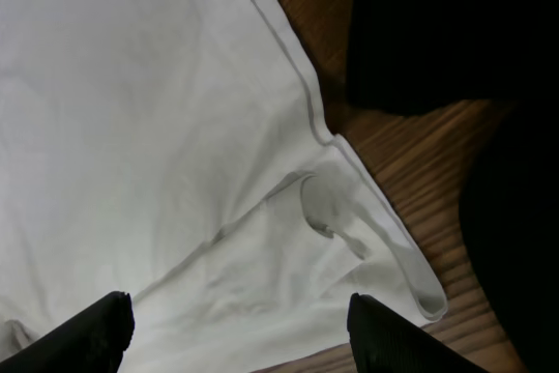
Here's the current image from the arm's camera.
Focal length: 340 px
**Question:** Given the gripper's current pointing direction, how far ahead of the fingertips is the white cloth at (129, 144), in cm?
**Answer:** 14.4

**Question:** What's the planar correction from the current tool axis to the white cloth, in cm? Positive means right and up.
**Answer:** -7.5, 0.2

**Question:** In the gripper's own frame, what is the left/right and up/down move toward the black garment at (516, 201), in cm? Count right and up as positive.
**Answer:** 11.3, 0.9

